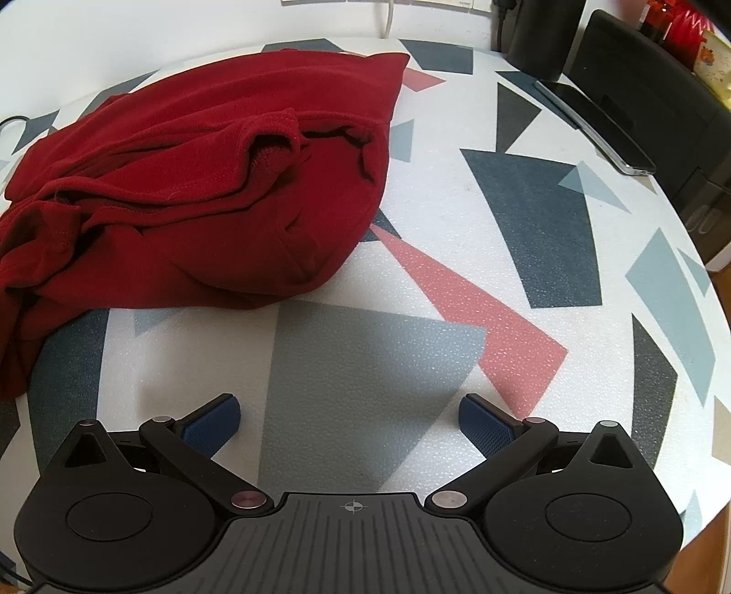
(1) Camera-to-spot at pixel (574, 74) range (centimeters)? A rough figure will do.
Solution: ~33 cm
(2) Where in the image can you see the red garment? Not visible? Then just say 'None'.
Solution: (205, 196)
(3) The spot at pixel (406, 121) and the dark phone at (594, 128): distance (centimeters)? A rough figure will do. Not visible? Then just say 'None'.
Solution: ~21 cm
